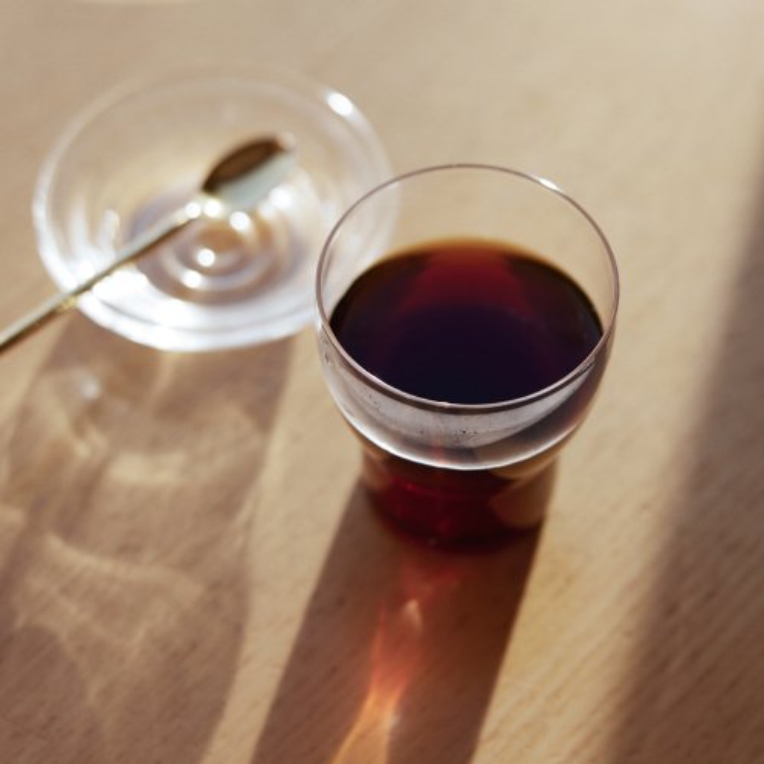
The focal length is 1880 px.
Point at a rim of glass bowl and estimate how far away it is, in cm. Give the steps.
Location: (167, 80)
Opposite edges: (51, 275), (329, 86)
Apparent size = √((329 − 51)² + (275 − 86)²) = 336 px
Physical size ≈ 11.8 cm
Distance from the camera = focal length × physical size / apparent size = 1880 × 11.8 / 336 = 66.0 cm
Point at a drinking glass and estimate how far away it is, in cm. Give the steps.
Location: (445, 436)
Opposite edges: (448, 546), (475, 167)
Apparent size = √((475 − 448)² + (546 − 167)²) = 380 px
Physical size ≈ 11.2 cm
Distance from the camera = focal length × physical size / apparent size = 1880 × 11.2 / 380 = 55.4 cm
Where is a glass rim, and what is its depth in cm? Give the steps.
Location: (446, 404)
Opposite edges: (315, 288), (615, 309)
Apparent size = √((615 − 315)² + (309 − 288)²) = 301 px
Physical size ≈ 8.2 cm
Distance from the camera = focal length × physical size / apparent size = 1880 × 8.2 / 301 = 51.2 cm
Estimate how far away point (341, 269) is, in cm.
58.0
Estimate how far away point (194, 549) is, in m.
0.579
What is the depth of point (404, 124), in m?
0.672
